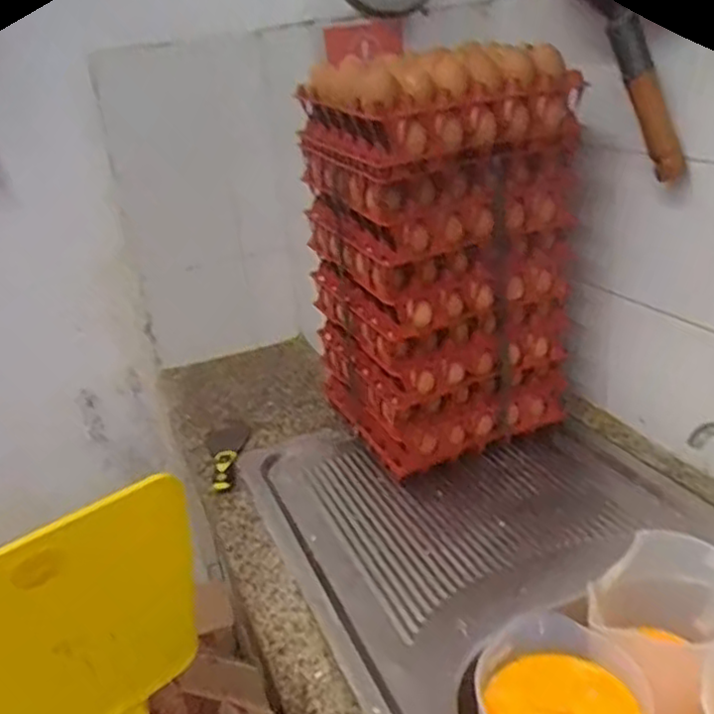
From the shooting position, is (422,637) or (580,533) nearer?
(422,637)

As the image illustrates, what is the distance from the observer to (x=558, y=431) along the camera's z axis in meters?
1.095

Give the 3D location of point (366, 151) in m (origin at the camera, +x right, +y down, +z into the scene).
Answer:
(0.012, -0.256, 0.896)

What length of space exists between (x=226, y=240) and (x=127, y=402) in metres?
0.409

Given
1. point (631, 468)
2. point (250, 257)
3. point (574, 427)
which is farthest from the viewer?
point (250, 257)

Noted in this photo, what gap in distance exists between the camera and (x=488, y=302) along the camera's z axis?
98.0 centimetres

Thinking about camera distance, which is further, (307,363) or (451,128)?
(307,363)

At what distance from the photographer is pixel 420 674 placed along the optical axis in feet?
2.387

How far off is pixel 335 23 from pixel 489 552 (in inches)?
32.83

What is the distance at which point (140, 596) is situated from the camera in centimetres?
81.1

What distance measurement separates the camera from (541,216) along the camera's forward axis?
0.954 metres

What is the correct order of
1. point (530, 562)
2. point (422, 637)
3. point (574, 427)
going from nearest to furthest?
1. point (422, 637)
2. point (530, 562)
3. point (574, 427)

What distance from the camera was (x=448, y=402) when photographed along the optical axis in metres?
1.020

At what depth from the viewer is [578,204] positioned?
3.197ft

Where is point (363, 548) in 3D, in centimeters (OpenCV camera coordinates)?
(0.8, 24.9, 93.6)

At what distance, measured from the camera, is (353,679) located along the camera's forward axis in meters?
0.723

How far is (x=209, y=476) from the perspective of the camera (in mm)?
1076

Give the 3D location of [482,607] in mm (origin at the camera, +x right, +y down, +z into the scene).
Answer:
(139, 277, 797)

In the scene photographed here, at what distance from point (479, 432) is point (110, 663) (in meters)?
0.575

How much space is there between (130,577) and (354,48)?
861 millimetres

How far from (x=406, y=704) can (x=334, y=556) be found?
0.250m

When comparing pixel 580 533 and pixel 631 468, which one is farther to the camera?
pixel 631 468

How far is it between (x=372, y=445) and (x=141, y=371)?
25.11 inches
